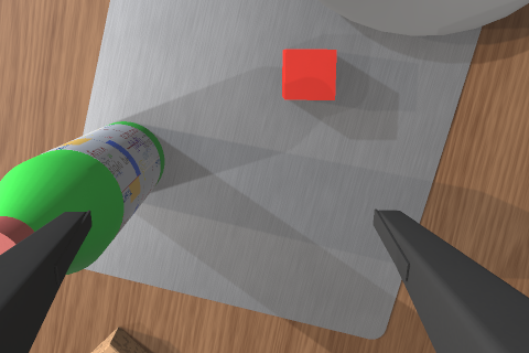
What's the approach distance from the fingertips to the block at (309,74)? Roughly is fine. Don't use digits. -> One hundred sixty-eight millimetres.
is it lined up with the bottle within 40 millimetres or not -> No.
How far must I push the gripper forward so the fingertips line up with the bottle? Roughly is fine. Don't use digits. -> Sixty-three millimetres.
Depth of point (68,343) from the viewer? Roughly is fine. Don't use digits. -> Three hundred fifty-nine millimetres.
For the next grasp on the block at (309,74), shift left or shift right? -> Right.
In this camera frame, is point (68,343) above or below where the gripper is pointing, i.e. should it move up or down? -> Down.
